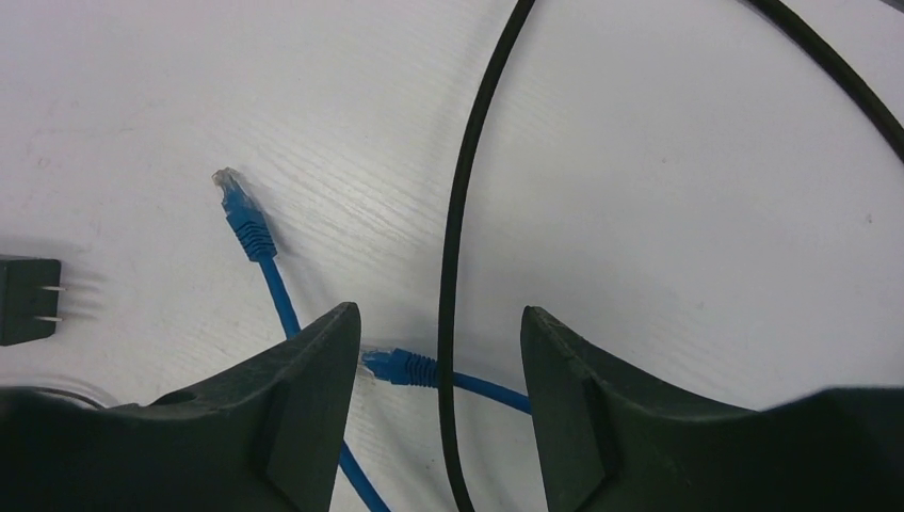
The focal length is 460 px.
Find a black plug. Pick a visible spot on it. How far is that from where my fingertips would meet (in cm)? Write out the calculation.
Where the fingertips would meet: at (439, 312), depth ≈ 14.9 cm
Black plug: at (29, 274), depth ≈ 18.9 cm
Forward = object depth - fingertip depth = 18.9 - 14.9 = 4.0 cm
Right of the fingertips ≈ -17.1 cm
Down from the fingertips ≈ -1.0 cm
Straight-line distance = sqrt(forward^2 + right^2 + down^2) = sqrt(4.0^2 + (-17.1)^2 + (-1.0)^2) = 17.6 cm
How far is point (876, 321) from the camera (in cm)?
21.0
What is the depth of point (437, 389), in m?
0.200
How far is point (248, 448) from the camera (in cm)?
6.5
